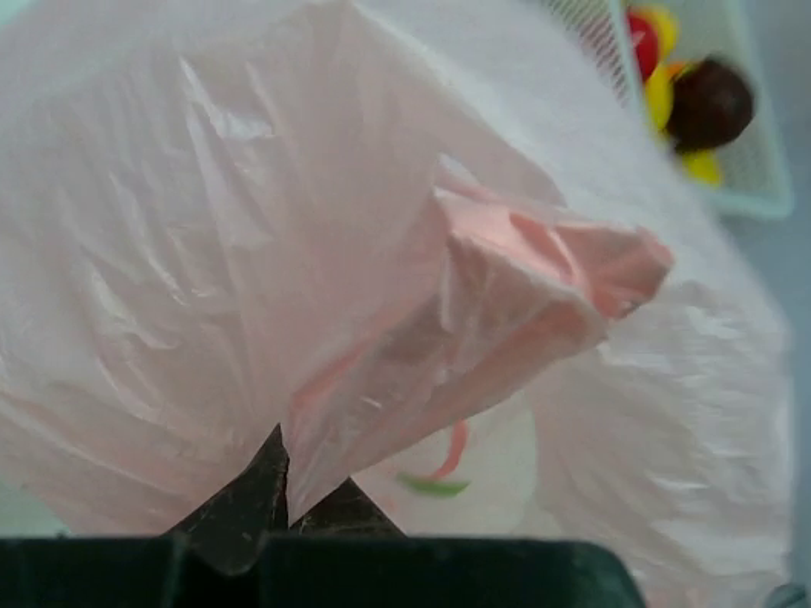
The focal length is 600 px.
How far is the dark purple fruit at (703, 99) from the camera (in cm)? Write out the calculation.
True size ≈ 8.1 cm
Edge pixels: (688, 69), (725, 143)
Size in pixels = √((725 − 688)² + (143 − 69)²) = 83 px
Distance from the camera = focal length × true size / size in pixels = 600 × 8.1 / 83 = 58.6 cm
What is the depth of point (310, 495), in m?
0.10
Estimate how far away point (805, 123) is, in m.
0.62
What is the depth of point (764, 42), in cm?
65.2
